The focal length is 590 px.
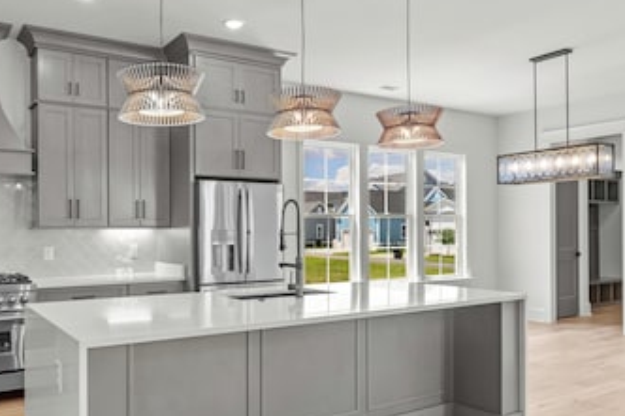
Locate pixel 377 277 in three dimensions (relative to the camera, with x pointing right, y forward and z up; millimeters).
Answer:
(756, 7293, -857)

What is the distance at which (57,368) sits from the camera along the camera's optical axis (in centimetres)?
231

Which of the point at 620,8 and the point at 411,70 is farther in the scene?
the point at 411,70

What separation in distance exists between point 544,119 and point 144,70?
257 inches

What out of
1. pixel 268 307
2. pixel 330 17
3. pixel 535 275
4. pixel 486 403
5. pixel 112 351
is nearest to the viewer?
pixel 112 351

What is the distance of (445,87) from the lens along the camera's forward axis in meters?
6.86

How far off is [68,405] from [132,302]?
83 centimetres

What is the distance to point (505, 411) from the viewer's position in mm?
3608

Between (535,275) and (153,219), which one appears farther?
(535,275)

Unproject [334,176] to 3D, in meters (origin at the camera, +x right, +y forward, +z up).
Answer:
(0.22, 6.88, 0.36)

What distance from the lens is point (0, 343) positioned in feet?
13.4

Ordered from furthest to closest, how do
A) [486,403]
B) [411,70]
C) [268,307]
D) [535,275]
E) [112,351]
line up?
[535,275], [411,70], [486,403], [268,307], [112,351]

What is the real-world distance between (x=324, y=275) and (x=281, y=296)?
3265mm

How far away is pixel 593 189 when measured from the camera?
10.1 metres

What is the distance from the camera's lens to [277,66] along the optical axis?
537 cm

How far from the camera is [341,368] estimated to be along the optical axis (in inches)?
129

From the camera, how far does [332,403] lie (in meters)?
3.22

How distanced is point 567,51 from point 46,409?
5.17 meters

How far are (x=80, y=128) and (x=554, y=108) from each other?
5.97m

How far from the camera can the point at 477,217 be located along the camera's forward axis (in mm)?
8337

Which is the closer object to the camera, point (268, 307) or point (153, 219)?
point (268, 307)

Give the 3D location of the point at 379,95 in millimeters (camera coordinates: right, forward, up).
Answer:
(753, 7148, 1330)

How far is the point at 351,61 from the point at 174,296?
3290 millimetres
